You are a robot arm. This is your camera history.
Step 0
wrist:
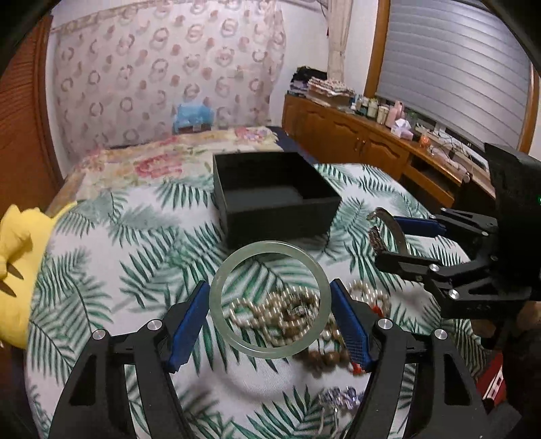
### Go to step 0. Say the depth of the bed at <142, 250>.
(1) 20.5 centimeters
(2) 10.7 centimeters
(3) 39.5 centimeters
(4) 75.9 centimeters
1

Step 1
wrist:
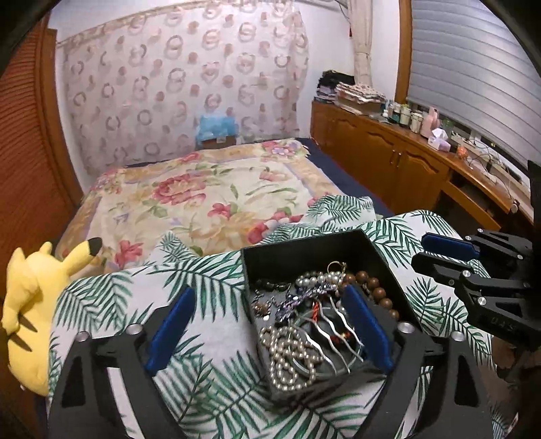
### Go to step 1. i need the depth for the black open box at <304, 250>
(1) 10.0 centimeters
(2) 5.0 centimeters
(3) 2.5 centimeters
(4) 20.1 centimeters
4

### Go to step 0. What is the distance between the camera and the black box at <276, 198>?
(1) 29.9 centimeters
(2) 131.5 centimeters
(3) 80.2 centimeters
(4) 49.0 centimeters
1

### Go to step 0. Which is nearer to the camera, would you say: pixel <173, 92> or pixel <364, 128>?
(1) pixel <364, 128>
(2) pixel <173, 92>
1

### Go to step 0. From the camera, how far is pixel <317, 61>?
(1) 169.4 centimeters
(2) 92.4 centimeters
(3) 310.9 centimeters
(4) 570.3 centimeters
1

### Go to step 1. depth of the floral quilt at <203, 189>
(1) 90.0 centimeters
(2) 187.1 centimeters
1

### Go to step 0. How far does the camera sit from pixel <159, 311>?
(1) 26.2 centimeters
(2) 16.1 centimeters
2

